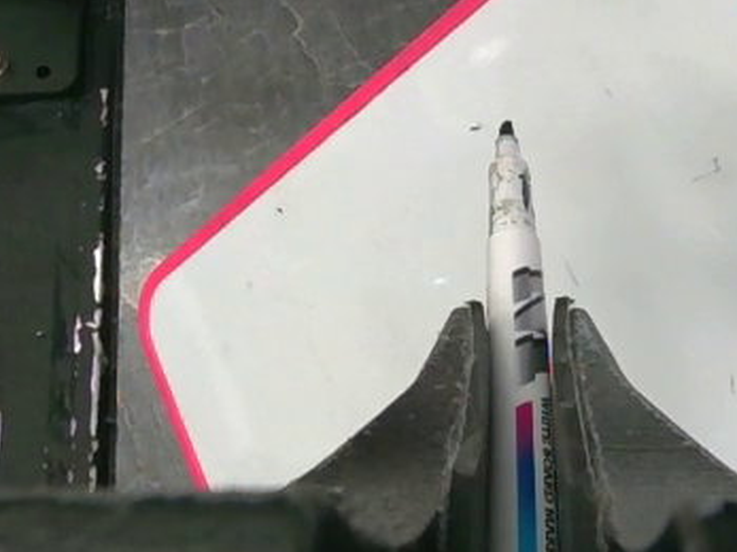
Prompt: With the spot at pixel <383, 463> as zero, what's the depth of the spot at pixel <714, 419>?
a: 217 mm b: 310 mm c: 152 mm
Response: c

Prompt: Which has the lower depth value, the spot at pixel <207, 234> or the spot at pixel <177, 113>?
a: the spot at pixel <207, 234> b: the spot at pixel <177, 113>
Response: a

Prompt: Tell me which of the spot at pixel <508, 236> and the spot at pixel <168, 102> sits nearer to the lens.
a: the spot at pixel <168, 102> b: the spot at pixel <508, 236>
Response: b

